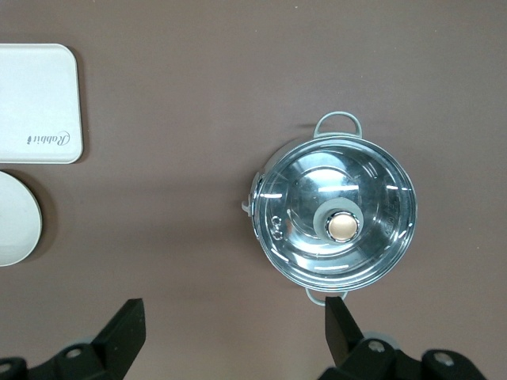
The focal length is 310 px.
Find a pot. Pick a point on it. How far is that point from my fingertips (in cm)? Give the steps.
Where the fingertips would meet: pixel (235, 302), depth ≈ 16.4 cm
Pot: pixel (331, 205), depth ≈ 42.2 cm
Ahead = object depth - fingertip depth = 42.2 - 16.4 = 25.8 cm
Right of the fingertips ≈ 11.6 cm
Down from the fingertips ≈ -4.0 cm
Straight-line distance = sqrt(ahead^2 + right^2 + down^2) = sqrt(25.8^2 + 11.6^2 + (-4.0)^2) = 28.6 cm
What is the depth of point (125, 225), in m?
0.618
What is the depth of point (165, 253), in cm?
62.4
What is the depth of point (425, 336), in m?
0.624
